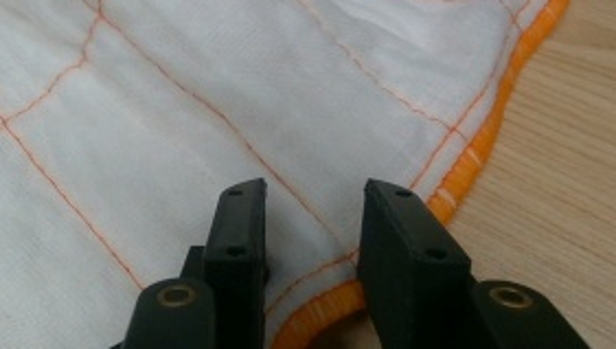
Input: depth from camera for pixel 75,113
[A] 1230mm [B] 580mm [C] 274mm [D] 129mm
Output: D
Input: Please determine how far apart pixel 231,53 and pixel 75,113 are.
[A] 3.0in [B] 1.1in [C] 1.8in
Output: C
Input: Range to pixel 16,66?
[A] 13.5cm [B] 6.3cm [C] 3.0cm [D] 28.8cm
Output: A
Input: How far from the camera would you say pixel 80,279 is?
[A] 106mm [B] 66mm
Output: A
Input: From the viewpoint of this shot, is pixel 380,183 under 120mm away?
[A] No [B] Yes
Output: B
